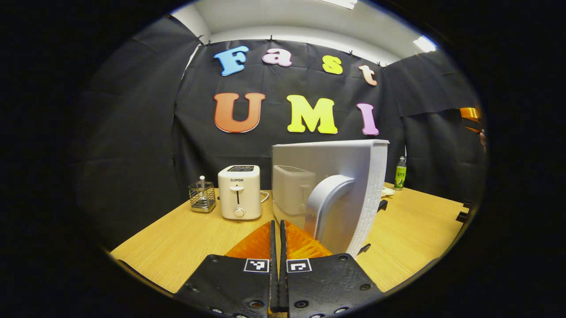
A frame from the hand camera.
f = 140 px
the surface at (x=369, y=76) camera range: 83.1 cm
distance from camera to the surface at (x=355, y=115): 83.8 cm
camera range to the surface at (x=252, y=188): 36.5 cm
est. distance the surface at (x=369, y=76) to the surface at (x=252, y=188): 134.9 cm
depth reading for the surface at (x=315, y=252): 8.0 cm
